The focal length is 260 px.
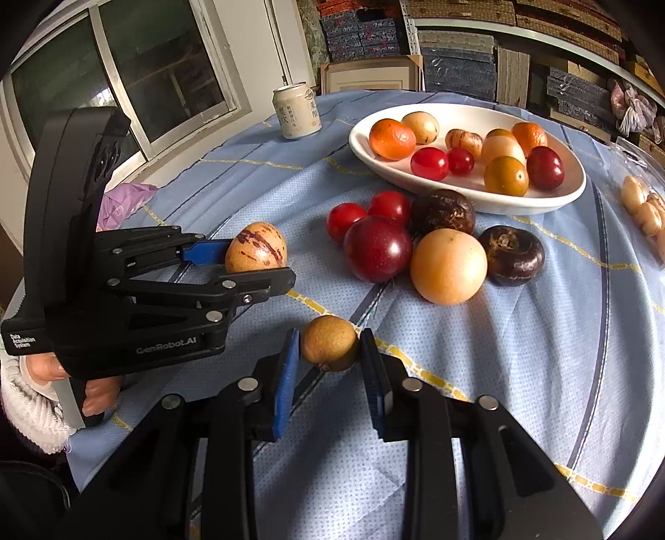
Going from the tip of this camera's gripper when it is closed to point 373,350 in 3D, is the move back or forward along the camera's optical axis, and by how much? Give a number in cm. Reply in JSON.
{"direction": "back", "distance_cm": 3.0}

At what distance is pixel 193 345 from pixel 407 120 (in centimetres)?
28.8

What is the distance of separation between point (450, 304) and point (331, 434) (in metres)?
0.090

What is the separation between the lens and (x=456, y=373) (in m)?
0.108

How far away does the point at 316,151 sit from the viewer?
1.034 ft

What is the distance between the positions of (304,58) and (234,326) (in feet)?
5.569

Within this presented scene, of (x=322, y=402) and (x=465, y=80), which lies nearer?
(x=322, y=402)

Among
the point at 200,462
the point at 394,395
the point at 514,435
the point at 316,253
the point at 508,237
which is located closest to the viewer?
the point at 514,435

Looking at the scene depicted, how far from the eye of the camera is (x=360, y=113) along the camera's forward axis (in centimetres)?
40.9

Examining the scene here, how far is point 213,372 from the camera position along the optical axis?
0.136m

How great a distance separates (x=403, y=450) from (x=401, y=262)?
3.84 inches

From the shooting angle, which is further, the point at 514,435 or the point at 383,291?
the point at 383,291

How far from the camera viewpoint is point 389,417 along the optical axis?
0.217 ft

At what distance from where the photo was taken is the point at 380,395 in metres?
0.072

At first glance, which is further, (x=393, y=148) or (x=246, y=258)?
(x=393, y=148)

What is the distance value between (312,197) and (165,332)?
18.5 centimetres

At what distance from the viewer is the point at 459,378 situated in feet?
0.348

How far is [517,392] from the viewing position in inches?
3.51

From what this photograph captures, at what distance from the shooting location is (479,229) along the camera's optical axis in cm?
15.8

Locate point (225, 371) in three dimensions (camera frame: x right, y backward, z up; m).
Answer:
(-0.062, -0.136, -0.059)

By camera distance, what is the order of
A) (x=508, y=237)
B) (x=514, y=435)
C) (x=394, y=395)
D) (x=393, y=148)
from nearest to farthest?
(x=514, y=435) → (x=394, y=395) → (x=508, y=237) → (x=393, y=148)

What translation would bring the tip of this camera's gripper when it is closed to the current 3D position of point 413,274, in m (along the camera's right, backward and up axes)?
(0.046, -0.008, 0.036)

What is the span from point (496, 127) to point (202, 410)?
1.314 feet

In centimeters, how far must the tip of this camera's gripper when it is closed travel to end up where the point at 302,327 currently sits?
2.4

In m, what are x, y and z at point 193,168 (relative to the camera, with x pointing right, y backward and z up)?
(-0.272, -0.431, 0.211)

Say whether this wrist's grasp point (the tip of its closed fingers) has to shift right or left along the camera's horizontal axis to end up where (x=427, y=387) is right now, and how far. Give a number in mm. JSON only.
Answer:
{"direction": "right", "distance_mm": 31}

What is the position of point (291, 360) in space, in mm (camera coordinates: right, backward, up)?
(-15, -96, -34)
